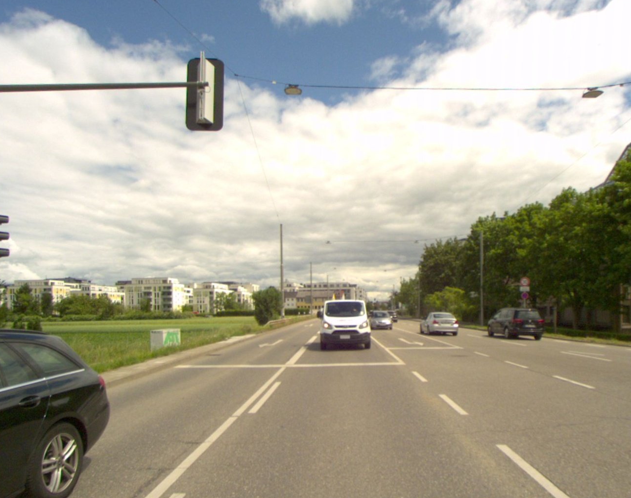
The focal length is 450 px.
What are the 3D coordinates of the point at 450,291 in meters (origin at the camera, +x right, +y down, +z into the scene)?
(20.58, 6.50, 65.37)

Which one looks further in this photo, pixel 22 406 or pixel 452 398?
pixel 452 398

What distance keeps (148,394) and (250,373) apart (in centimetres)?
317

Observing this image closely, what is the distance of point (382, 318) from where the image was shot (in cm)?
3531

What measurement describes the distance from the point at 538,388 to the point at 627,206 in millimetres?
26839

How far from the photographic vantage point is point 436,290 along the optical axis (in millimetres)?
78347

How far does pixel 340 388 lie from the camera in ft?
29.9

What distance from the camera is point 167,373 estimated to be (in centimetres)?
1189

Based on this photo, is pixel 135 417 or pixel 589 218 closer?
pixel 135 417

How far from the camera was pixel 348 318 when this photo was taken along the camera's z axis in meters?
17.0

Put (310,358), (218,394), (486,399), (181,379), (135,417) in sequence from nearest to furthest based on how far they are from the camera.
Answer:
(135,417)
(486,399)
(218,394)
(181,379)
(310,358)

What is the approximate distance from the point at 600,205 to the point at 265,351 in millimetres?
26864

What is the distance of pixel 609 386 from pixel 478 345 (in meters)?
10.9

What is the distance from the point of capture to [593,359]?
13.8 m

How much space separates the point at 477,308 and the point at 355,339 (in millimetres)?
38339

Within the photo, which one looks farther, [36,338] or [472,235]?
[472,235]

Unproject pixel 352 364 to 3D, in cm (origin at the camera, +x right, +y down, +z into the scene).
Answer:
(117, 350, 1307)

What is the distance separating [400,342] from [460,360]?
7.87 m

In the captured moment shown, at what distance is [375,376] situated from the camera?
10.5 metres

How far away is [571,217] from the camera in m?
32.5

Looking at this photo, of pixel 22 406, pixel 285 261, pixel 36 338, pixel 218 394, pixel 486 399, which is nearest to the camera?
pixel 22 406

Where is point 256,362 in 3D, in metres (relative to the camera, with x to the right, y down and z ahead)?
(-1.83, 3.68, 14.07)

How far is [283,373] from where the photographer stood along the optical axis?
1158 cm
